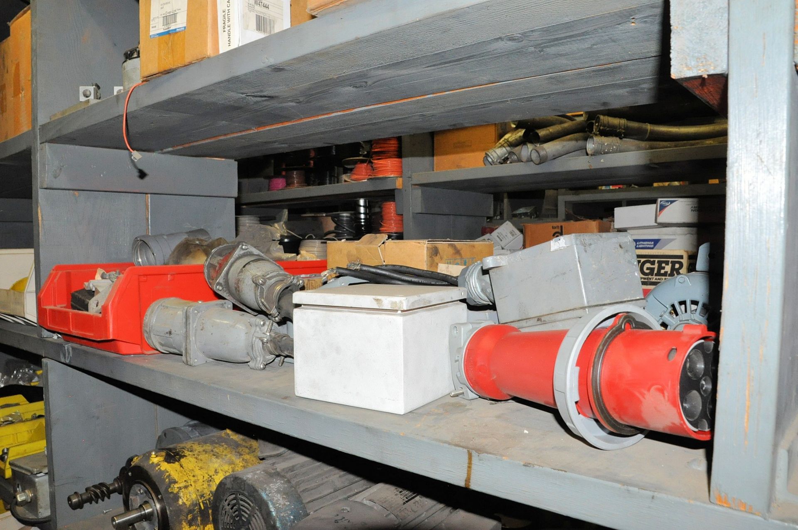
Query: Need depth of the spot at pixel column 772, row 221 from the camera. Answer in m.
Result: 0.546
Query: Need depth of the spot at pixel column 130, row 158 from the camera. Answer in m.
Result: 1.331
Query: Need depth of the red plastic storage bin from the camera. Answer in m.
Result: 1.099
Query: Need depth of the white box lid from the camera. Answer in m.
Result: 0.779
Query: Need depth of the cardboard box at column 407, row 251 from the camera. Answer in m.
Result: 1.227
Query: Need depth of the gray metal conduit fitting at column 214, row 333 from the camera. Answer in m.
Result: 1.028
